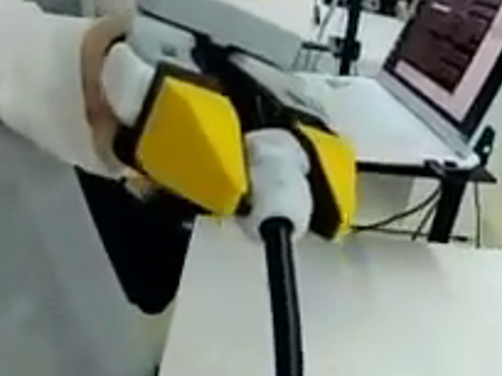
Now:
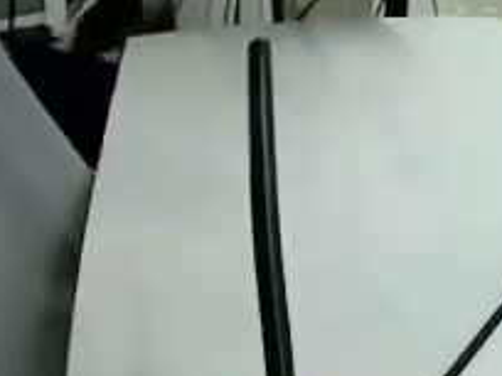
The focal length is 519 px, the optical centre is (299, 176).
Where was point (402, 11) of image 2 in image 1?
[446, 236]
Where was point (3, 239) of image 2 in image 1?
out of view
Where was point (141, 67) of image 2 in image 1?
[209, 253]
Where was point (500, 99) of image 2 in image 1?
out of view
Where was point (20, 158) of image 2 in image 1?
[106, 346]
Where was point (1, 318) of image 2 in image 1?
out of view
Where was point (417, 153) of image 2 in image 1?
out of view
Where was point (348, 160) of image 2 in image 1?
out of view
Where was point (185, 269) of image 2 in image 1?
out of view
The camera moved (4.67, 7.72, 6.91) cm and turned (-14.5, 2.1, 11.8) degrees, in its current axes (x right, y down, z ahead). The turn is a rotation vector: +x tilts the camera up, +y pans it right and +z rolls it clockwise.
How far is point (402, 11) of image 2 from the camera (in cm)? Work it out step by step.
Same point in image 1: (446, 236)
Lens distortion: too large to triangulate
Estimated depth ≈ 72.1 cm
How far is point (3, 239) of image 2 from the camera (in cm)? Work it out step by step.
Same point in image 1: out of view, so can't triangulate
Estimated depth ≈ 27.6 cm
